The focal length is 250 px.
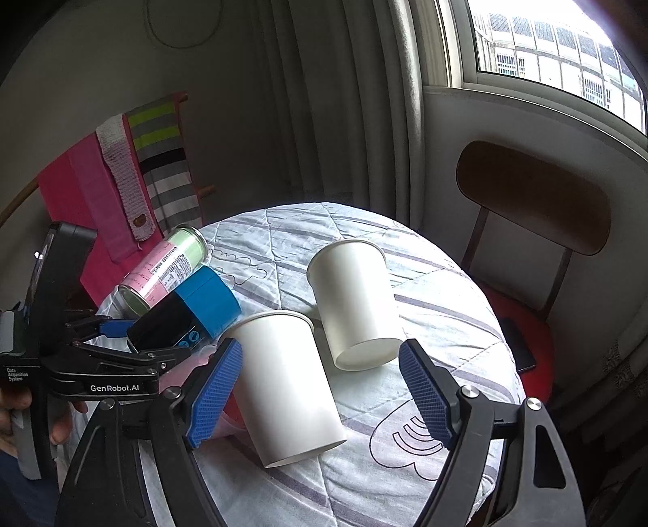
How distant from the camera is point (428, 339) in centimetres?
19.3

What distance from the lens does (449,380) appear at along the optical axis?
78mm

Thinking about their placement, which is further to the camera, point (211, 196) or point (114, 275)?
point (211, 196)

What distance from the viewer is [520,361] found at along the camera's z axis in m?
0.38

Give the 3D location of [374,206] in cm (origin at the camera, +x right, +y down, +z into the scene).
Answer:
(19.5, -25.0, 84.5)

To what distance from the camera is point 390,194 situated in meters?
0.78

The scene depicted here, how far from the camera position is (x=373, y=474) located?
0.391 feet

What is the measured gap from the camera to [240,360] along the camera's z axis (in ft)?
0.38

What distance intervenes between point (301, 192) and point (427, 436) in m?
1.21

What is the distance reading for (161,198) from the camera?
83.5 centimetres

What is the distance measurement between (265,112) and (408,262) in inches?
52.48

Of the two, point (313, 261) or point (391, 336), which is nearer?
point (391, 336)

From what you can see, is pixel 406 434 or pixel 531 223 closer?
pixel 406 434

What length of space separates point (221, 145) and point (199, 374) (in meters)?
1.36

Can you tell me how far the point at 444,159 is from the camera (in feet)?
2.05

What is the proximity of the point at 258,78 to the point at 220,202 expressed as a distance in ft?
2.49

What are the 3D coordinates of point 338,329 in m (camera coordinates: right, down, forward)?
(0.013, 0.034, 0.164)
